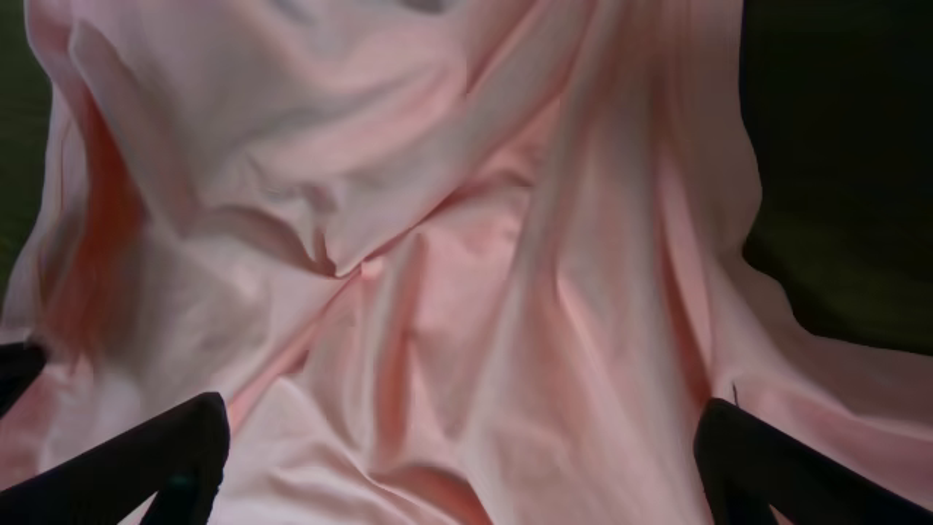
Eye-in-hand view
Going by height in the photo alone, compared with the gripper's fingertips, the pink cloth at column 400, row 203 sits higher.
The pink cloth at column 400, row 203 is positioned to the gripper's left.
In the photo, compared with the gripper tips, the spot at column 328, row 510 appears lower.
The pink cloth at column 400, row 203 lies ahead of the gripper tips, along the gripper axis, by 0.114 meters.
